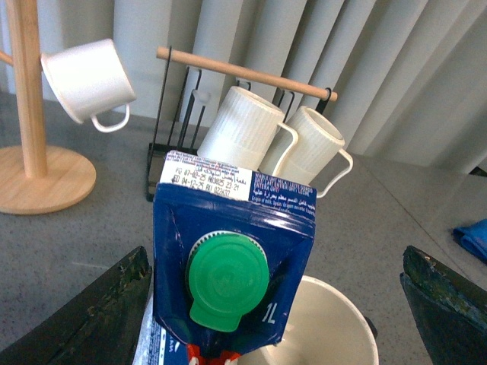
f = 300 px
Operator: Would a gripper nudging the wooden mug tree straight to the image's vertical midline push it right or left? Return JSON.
Robot: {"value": "right"}
Operator: Which side of the image is free of the wooden mug tree, left or right? Return JSON.
Robot: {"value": "right"}
Operator: Tearing strips off a print of this image starting at its bottom, which of the wooden mug tree or the green cap @ <229, 269> is torn away first? Return JSON.
Robot: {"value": "the green cap"}
